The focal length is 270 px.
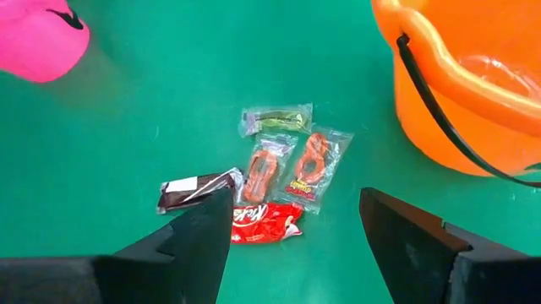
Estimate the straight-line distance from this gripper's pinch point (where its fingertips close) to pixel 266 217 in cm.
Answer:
11.2

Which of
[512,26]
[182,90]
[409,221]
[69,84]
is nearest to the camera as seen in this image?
[409,221]

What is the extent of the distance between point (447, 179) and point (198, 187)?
0.666 ft

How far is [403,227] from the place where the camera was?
7.7cm

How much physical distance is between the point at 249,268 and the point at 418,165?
15.7 centimetres

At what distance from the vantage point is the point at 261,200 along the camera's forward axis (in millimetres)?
226

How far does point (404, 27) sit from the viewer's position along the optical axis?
0.343 ft

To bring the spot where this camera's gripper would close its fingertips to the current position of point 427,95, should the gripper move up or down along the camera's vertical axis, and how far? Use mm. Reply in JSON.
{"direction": "up", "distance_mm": 41}

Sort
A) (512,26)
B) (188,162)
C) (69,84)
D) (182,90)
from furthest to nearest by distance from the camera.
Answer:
(69,84) > (182,90) > (188,162) > (512,26)

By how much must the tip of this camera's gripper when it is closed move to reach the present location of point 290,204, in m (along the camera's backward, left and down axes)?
(-0.112, -0.001, 0.024)

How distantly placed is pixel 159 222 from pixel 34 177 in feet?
0.604

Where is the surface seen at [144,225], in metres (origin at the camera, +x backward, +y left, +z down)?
(-0.254, 0.122, 0.068)

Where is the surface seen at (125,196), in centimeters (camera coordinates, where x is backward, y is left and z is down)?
(-27.1, 15.0, 4.4)

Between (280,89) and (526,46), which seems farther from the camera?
(280,89)

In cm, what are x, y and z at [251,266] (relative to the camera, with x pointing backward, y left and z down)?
(-21.7, 1.9, 9.1)

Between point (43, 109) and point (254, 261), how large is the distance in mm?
346

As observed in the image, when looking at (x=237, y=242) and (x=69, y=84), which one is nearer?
(x=237, y=242)

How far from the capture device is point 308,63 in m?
0.276

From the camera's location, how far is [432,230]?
69mm

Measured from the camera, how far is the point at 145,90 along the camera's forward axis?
319mm

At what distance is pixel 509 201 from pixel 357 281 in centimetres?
12.1

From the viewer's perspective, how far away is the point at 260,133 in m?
0.259

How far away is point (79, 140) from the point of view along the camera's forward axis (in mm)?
316

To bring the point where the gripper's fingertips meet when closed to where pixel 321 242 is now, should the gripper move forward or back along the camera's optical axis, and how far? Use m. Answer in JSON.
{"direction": "forward", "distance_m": 0.102}

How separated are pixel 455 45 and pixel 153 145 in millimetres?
289

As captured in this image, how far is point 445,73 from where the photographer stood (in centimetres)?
9.8

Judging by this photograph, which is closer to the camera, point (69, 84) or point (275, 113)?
point (275, 113)
